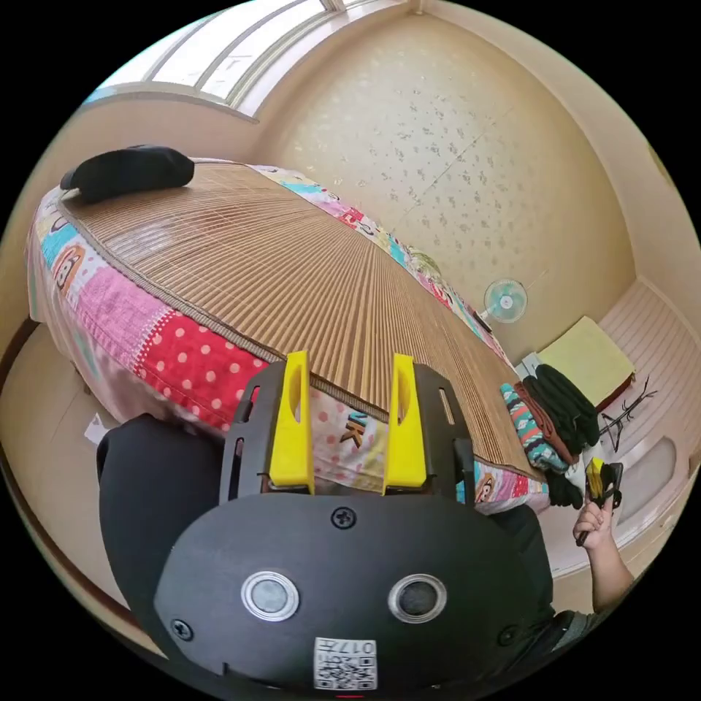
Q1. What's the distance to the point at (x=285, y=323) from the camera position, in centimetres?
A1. About 21.8 centimetres.

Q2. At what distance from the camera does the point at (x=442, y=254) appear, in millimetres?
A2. 1325 millimetres.

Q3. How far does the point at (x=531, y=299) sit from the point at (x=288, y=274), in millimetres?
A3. Around 2042 millimetres, point to point.

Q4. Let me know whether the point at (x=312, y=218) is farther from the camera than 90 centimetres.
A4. No

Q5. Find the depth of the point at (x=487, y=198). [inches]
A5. Estimated at 40.1 inches.

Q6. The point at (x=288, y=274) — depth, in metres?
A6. Depth: 0.282 metres.

